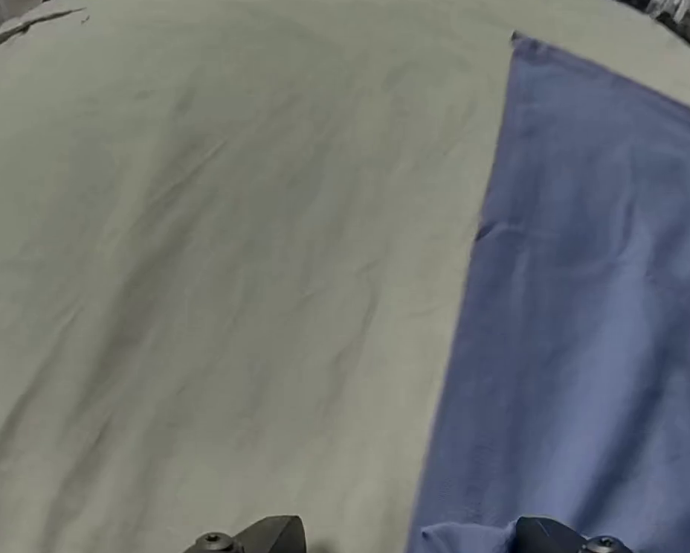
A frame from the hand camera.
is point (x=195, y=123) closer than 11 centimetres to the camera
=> No.
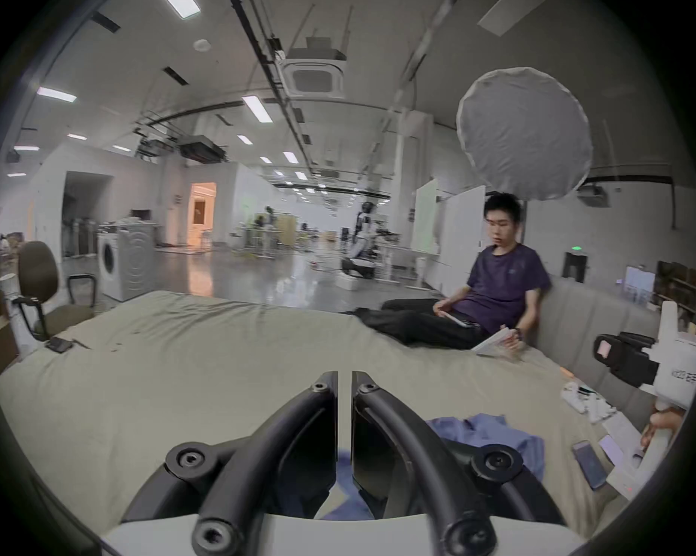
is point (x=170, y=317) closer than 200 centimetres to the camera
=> Yes.
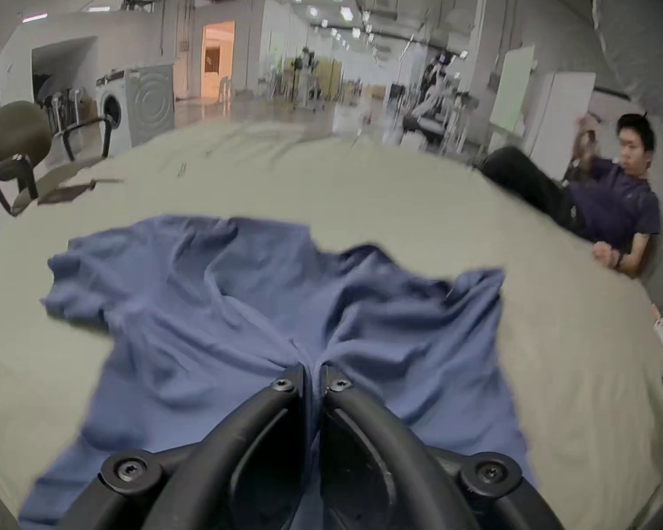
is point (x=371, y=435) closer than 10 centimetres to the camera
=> Yes.
